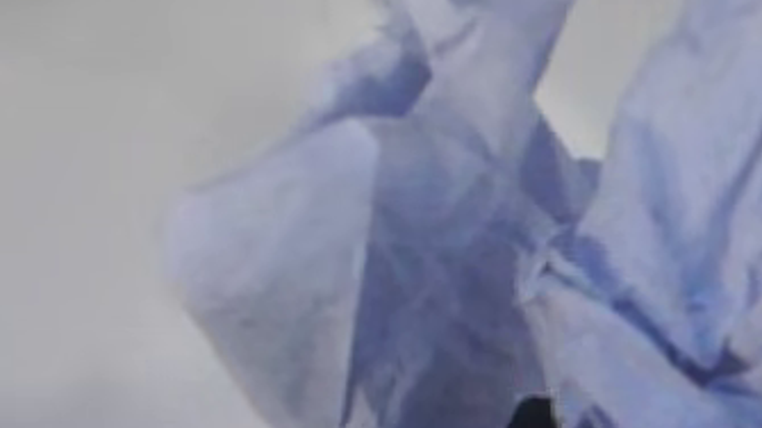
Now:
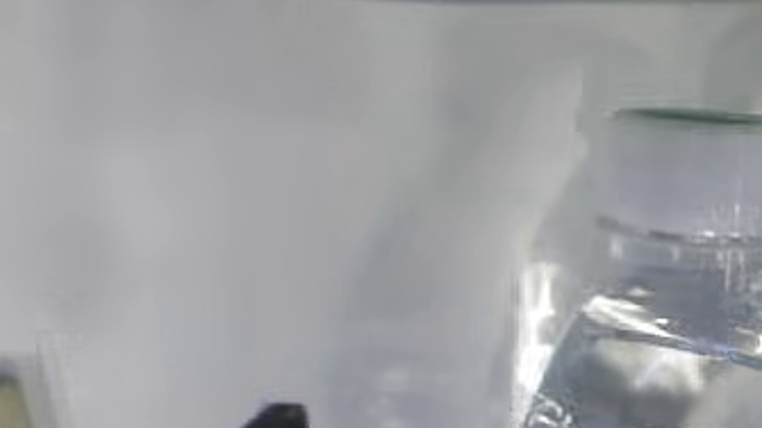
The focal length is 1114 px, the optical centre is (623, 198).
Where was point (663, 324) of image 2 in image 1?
out of view
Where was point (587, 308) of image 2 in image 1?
out of view
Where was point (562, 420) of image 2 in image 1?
out of view
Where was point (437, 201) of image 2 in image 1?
out of view
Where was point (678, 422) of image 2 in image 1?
out of view
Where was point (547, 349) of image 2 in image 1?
out of view
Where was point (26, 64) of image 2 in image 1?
out of view
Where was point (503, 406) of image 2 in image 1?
out of view
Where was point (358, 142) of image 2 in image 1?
out of view
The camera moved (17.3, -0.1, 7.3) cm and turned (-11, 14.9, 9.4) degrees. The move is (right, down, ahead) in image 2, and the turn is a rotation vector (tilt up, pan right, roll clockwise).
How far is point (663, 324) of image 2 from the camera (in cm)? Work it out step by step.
In image 1: out of view, so can't triangulate
Depth ≈ 17.5 cm
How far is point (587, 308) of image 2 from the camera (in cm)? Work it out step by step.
In image 1: out of view, so can't triangulate
Depth ≈ 18.4 cm
